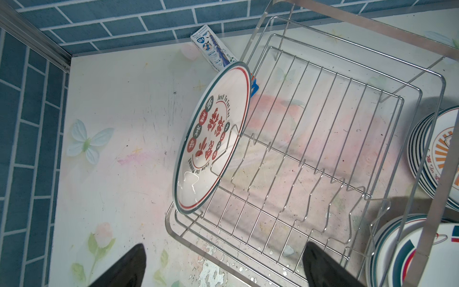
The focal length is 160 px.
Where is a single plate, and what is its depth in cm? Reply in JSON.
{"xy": [211, 139], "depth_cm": 21.2}
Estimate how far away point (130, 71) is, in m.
0.394
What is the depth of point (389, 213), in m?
0.302
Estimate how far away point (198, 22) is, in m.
0.386
